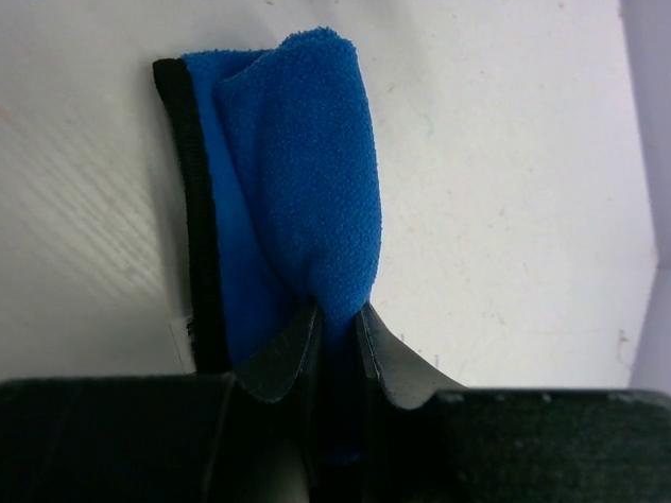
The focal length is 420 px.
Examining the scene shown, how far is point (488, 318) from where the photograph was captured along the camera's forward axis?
30.6 centimetres

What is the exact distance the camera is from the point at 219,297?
144mm

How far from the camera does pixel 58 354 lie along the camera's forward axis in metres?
0.124

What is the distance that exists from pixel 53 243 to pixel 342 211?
0.086 meters

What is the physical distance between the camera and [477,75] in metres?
0.286

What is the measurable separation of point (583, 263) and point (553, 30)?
0.789ft

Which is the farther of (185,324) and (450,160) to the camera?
(450,160)

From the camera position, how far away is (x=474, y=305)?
0.290 metres

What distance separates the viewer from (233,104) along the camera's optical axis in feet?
0.460

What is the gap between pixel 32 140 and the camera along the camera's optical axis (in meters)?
0.119

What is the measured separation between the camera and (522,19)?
13.16 inches

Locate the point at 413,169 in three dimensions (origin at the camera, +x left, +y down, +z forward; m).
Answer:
(-0.045, -0.047, 0.239)

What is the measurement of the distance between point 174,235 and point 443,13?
0.712ft

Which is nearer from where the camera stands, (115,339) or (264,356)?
(264,356)

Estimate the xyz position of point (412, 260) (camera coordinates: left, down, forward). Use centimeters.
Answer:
(-4.4, 0.5, 24.1)

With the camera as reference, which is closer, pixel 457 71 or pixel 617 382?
pixel 457 71

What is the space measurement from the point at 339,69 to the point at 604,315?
20.93 inches

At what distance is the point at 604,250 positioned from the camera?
0.508 m

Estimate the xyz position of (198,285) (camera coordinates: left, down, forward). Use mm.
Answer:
(48, 12, 145)

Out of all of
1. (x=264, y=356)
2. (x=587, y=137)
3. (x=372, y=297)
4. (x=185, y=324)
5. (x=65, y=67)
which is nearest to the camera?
(x=264, y=356)

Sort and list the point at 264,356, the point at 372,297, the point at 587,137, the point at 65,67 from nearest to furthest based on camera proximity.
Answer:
1. the point at 264,356
2. the point at 65,67
3. the point at 372,297
4. the point at 587,137

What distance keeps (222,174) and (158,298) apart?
48mm

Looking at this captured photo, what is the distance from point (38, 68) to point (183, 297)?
0.080 meters
